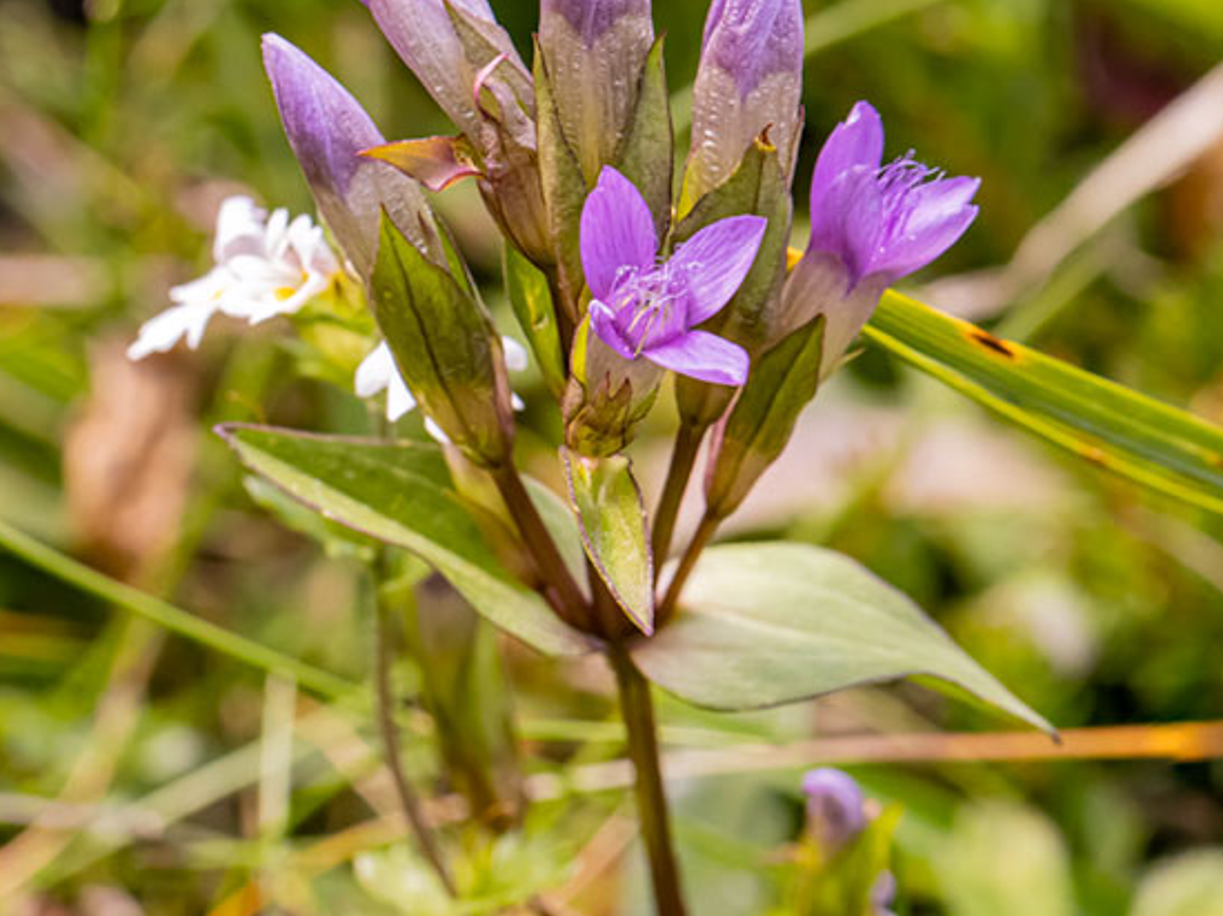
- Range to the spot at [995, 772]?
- About 9.9 in.
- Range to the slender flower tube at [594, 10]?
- About 6.3 in.
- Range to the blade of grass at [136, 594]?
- About 8.4 in.
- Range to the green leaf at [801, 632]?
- About 6.7 in.
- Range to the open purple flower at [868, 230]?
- About 6.2 in.
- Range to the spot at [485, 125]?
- About 6.3 in.
